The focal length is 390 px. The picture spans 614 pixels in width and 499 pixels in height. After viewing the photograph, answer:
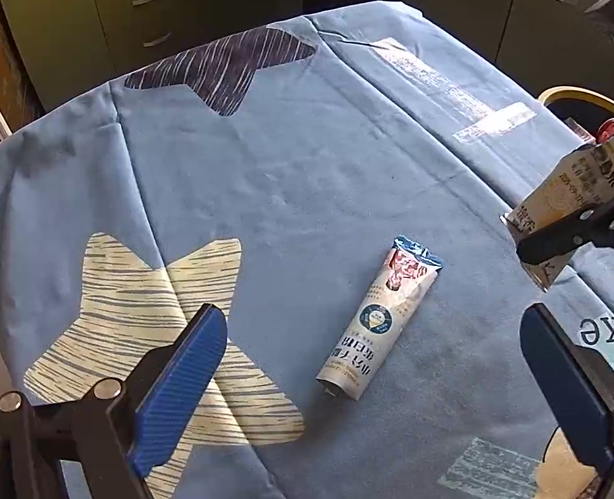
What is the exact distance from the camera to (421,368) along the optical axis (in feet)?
0.763

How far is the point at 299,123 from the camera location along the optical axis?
0.360 meters

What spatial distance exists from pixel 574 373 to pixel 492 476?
164 mm

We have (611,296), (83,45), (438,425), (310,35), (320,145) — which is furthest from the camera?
(83,45)

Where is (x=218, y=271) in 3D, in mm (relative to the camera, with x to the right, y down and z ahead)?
(-65, 17, 281)

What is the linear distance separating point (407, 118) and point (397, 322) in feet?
0.710

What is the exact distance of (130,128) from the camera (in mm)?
370

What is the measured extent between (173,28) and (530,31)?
5.003 feet

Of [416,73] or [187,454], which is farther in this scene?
[416,73]

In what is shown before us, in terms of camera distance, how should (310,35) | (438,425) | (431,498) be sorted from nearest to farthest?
(431,498) < (438,425) < (310,35)

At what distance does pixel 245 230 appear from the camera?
29.7cm

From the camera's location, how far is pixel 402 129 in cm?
34.7

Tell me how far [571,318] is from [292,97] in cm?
33.2

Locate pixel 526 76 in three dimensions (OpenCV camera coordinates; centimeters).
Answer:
(54.7, -43.3, 80.1)

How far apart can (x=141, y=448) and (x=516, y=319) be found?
0.815ft

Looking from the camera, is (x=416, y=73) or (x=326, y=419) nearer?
(x=326, y=419)

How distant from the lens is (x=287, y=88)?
391 millimetres

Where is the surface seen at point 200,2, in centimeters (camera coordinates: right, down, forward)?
(-54.5, -111.0, 149.9)

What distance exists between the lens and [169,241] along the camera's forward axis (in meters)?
0.296

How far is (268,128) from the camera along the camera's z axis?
358 millimetres

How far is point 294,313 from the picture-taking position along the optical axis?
25.9 cm

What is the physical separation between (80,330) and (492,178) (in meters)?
0.364

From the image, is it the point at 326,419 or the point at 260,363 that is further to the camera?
the point at 260,363
